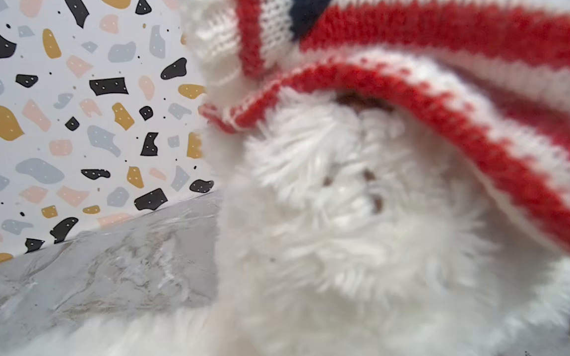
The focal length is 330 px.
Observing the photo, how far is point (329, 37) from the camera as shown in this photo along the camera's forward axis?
2.89 inches

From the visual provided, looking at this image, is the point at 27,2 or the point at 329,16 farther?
the point at 27,2

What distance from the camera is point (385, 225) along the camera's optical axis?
2.61 inches

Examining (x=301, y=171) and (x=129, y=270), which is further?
(x=129, y=270)

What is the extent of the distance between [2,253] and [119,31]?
38.2cm

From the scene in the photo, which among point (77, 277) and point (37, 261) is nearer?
point (77, 277)

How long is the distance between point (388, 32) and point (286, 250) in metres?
0.044

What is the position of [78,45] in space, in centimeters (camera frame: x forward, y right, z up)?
(51.8, -30.7, 18.0)

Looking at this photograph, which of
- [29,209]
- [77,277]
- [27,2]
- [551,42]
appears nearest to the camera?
[551,42]

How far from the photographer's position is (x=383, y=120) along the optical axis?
6.8 centimetres

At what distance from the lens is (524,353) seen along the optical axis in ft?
0.939

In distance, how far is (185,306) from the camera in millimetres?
375

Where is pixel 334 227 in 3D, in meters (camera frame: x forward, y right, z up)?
(0.067, 0.010, -0.010)

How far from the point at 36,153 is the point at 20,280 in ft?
0.602

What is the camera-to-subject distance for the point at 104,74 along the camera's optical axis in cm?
54.3

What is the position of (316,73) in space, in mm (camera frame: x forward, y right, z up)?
(71, 6, 19)

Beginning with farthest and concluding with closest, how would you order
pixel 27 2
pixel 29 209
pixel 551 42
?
pixel 29 209 → pixel 27 2 → pixel 551 42

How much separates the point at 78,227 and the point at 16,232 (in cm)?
8.8

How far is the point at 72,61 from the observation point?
518mm

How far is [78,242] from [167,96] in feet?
0.890

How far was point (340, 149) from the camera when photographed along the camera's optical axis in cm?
6.8

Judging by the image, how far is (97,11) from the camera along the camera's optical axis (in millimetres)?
520
